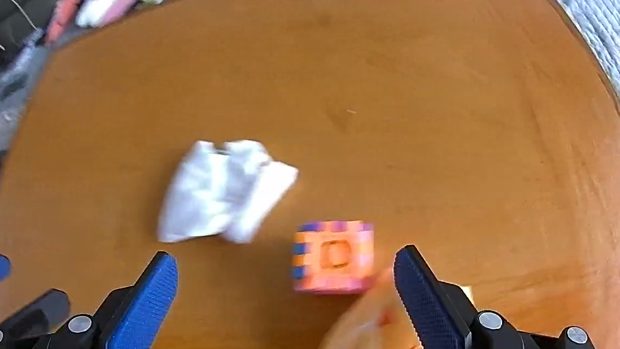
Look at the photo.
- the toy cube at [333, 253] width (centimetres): 4.5
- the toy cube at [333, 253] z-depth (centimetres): 18.3
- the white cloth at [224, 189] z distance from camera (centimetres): 23.8
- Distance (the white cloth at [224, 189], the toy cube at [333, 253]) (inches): 3.7
